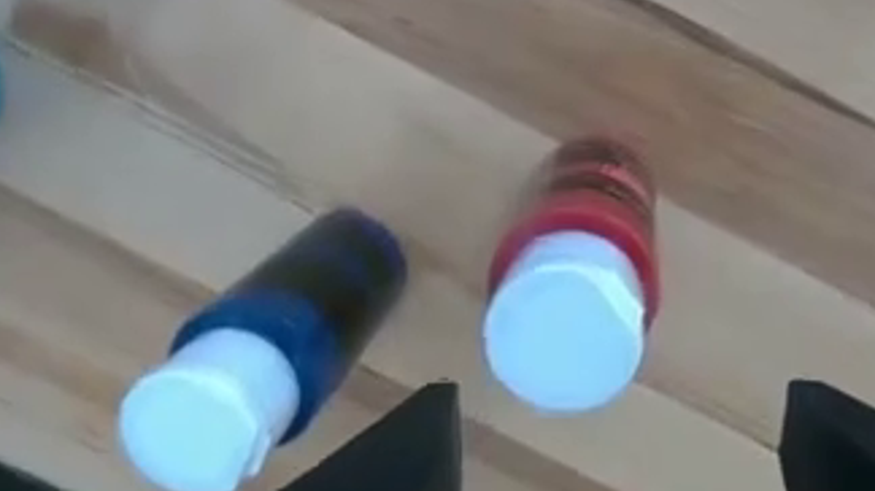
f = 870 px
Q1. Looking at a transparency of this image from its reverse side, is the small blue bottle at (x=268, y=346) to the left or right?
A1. Right.

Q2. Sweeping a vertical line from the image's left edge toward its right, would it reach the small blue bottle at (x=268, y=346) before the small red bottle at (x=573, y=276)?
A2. Yes.

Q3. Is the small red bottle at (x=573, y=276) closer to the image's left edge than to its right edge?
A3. No.

